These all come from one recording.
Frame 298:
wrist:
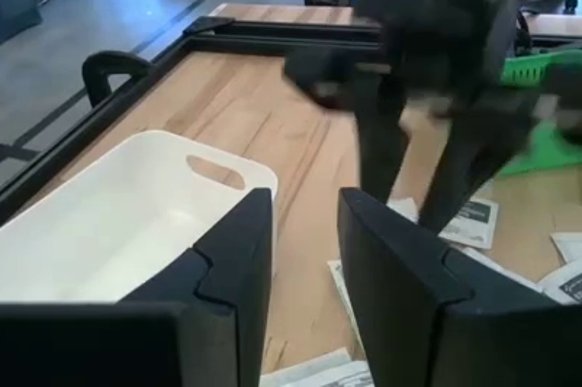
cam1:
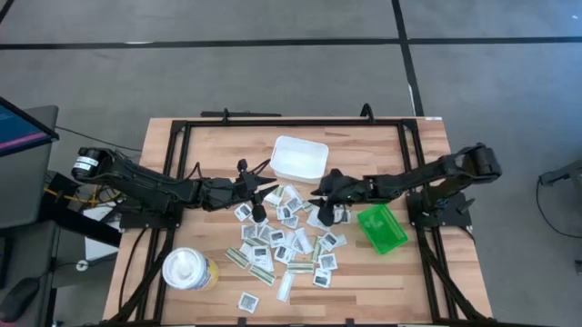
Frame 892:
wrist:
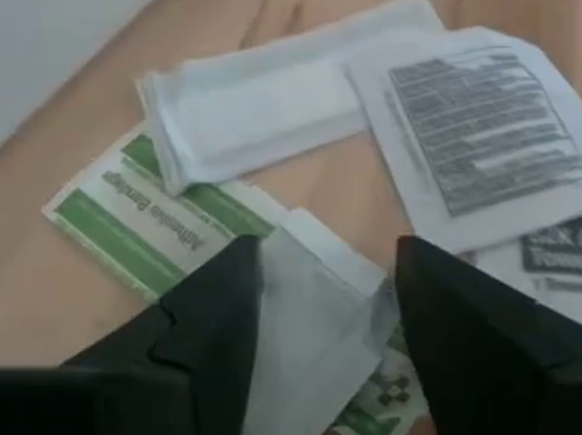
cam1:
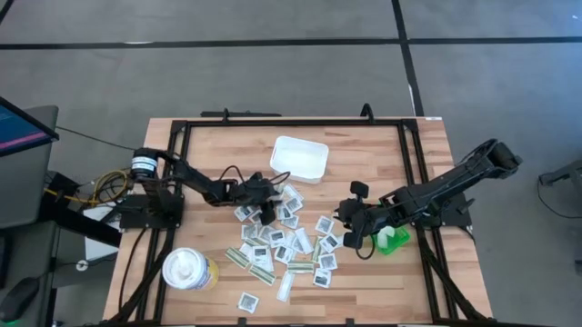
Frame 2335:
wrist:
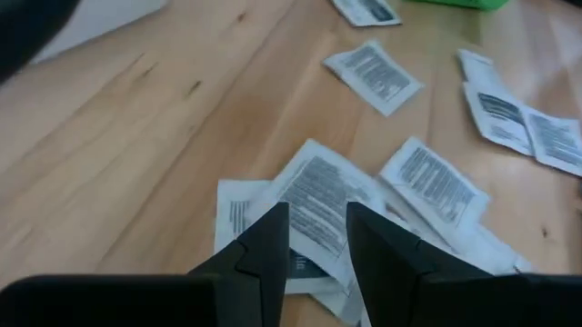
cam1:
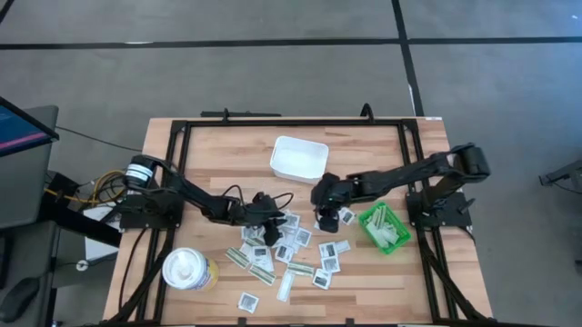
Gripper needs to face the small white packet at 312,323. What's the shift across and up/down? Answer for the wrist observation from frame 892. Left 0.4 cm, then down 0.7 cm.
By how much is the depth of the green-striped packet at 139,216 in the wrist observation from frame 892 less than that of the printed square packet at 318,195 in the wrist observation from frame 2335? 3.6 cm.
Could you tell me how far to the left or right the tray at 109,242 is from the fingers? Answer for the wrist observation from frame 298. Left 13.6 cm.
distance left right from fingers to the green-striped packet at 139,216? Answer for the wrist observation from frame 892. Left 4.0 cm.
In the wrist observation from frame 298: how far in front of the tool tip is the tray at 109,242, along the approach 22.8 cm.
